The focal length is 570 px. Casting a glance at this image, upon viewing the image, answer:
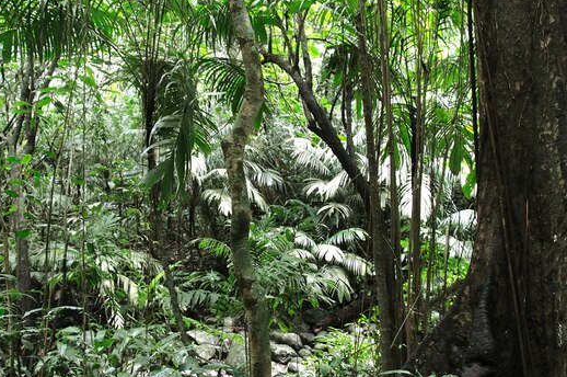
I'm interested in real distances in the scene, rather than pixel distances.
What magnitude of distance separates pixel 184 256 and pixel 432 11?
19.6ft

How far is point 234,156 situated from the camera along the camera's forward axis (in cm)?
161

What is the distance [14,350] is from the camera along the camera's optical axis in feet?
9.37

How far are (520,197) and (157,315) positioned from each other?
291cm

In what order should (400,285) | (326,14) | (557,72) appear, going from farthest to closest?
(326,14) → (400,285) → (557,72)

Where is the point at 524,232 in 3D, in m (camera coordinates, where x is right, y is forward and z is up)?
(0.95, 2.24, -0.18)

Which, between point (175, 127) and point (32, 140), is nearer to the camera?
point (175, 127)

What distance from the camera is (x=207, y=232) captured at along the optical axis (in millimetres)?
9426

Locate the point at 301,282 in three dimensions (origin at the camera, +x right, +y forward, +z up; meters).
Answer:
(0.15, 4.59, -0.76)

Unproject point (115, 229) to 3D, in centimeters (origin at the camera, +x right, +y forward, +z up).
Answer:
(-127, 430, -31)

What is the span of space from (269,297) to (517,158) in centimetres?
194

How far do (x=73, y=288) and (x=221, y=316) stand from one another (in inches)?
142

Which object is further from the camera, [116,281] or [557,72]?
[116,281]

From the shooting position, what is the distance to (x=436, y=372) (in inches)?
91.8

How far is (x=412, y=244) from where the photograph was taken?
9.37ft

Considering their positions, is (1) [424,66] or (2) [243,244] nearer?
(2) [243,244]

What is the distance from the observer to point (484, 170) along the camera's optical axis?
249 cm

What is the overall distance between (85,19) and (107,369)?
1834mm

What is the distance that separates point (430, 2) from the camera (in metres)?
3.25

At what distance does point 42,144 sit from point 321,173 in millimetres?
5698

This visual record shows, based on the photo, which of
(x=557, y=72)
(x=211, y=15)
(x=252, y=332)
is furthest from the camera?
(x=211, y=15)

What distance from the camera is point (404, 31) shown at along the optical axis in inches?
133

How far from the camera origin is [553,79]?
2.28 meters
